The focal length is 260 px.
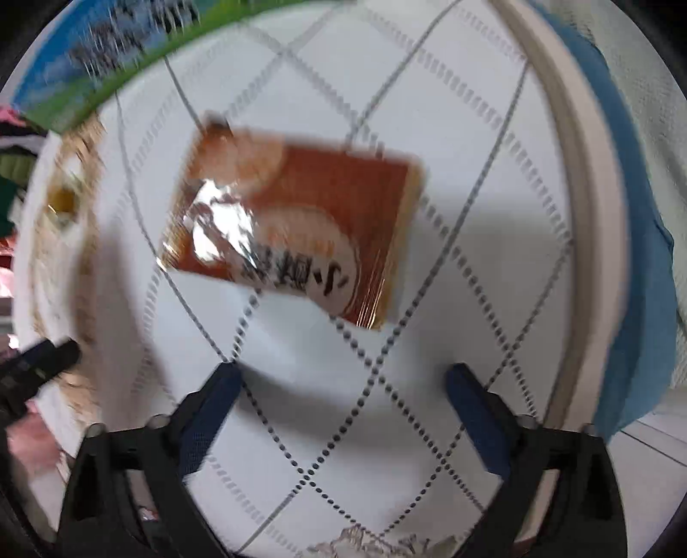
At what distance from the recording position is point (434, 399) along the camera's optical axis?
0.09 m

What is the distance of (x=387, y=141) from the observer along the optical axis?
86 millimetres

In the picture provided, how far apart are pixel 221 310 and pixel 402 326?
69 millimetres

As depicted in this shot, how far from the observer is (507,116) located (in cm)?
7.8

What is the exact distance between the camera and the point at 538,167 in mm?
80

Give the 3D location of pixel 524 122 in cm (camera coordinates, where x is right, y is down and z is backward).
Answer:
(8.0, -7.3, -7.7)

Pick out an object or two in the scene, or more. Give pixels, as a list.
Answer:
- flat orange-brown snack packet (296, 228)

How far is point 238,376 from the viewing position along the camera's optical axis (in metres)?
0.10

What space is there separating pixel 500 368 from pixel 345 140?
4.23 inches

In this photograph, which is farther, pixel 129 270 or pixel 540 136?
pixel 129 270

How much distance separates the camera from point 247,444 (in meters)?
0.10

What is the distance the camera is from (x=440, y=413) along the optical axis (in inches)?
3.67

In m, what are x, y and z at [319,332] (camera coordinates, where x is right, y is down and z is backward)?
(-0.008, 0.015, -0.094)

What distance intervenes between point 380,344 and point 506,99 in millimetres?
121

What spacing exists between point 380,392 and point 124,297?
0.13 metres

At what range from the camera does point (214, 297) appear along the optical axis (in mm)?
97
